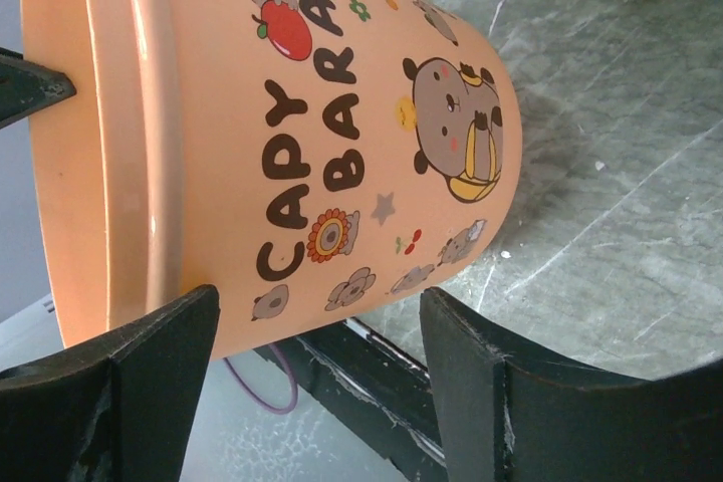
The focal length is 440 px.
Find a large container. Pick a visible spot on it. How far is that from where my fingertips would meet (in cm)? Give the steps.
Where the fingertips would meet: pixel (319, 294), depth ≈ 14.9 cm
Large container: pixel (276, 155), depth ≈ 14.5 cm
Forward = object depth - fingertip depth = 14.5 - 14.9 = -0.4 cm
Right of the fingertips ≈ -1.4 cm
Down from the fingertips ≈ -4.7 cm
Distance = √(forward² + right² + down²) = √((-0.4)² + (-1.4)² + (-4.7)²) = 4.9 cm
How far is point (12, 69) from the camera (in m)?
0.263
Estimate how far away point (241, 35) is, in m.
0.138
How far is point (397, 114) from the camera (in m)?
0.181
